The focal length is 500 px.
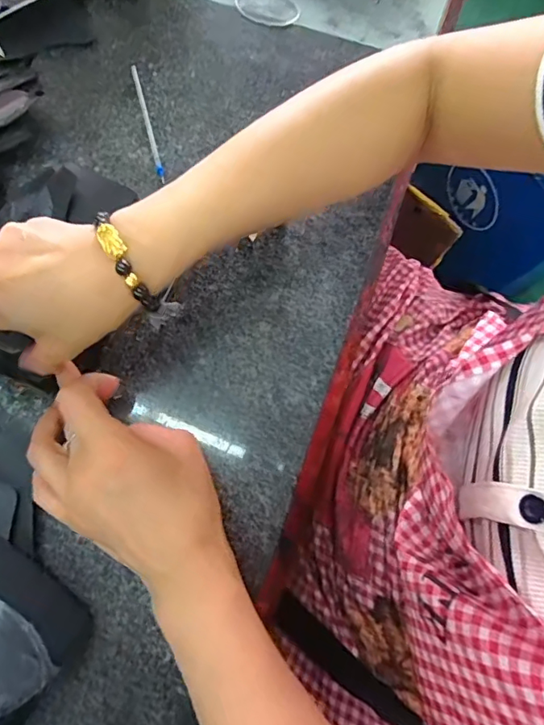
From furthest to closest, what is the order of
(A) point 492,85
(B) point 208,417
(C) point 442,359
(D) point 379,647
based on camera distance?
(C) point 442,359 > (D) point 379,647 > (B) point 208,417 > (A) point 492,85

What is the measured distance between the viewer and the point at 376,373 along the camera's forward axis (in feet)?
1.501

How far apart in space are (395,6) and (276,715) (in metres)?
0.546

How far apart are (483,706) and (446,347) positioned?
0.250 metres

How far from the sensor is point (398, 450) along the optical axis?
0.383 metres

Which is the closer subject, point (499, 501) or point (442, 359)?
point (499, 501)

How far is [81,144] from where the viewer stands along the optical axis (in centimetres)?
38.7

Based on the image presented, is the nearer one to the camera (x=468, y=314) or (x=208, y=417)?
(x=208, y=417)

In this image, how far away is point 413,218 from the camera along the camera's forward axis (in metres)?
0.715

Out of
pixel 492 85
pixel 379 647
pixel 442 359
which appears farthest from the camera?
pixel 442 359

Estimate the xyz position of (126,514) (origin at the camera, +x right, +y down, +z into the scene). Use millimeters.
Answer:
(-75, 77, 267)

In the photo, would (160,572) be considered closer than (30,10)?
Yes

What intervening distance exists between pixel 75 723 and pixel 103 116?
419 mm

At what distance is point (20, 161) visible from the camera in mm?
381

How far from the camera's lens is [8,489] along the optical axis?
31.0 centimetres

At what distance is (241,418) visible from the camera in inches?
13.44

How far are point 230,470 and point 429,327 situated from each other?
0.237 m

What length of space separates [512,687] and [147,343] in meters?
0.265

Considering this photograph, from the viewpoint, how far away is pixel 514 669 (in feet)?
0.745

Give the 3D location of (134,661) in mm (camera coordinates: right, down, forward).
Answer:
(-79, 167, 305)

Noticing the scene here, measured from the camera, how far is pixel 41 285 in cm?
25.6

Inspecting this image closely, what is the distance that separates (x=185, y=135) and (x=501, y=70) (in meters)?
0.249

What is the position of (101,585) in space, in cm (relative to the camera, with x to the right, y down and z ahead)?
(-10.2, 13.0, 31.2)
